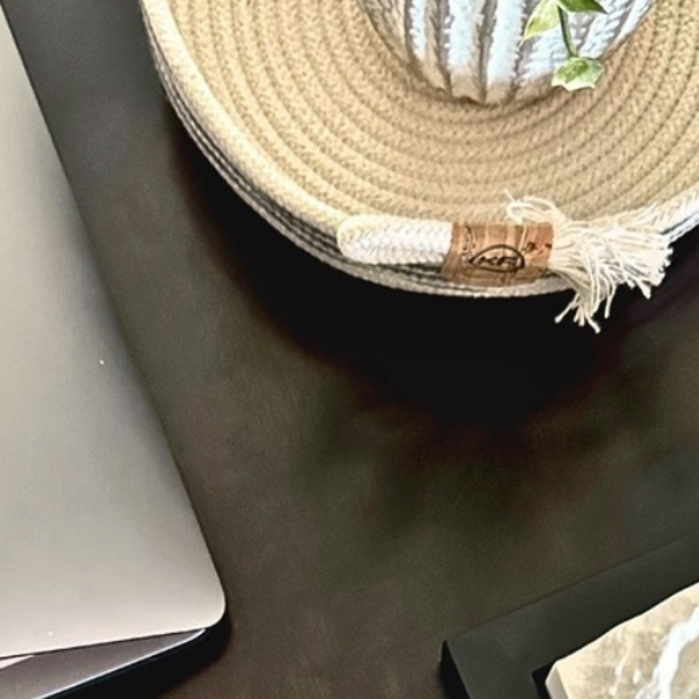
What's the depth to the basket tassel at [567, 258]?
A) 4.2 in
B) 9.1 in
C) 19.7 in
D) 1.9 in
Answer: C
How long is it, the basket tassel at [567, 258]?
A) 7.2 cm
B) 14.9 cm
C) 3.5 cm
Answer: A
